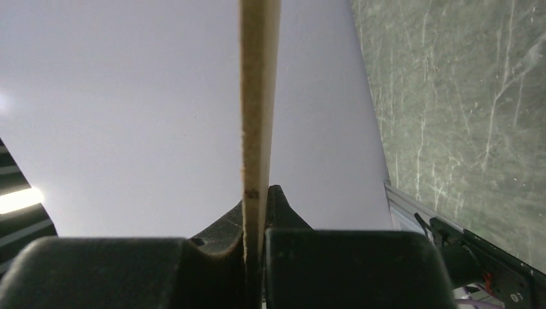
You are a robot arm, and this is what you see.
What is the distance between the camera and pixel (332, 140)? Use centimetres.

69.6

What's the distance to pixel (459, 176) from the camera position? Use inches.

17.1

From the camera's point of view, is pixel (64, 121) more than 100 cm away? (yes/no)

no

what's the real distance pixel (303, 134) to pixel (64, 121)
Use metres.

0.554

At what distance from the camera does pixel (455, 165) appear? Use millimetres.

437

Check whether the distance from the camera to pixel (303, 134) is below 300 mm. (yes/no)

no

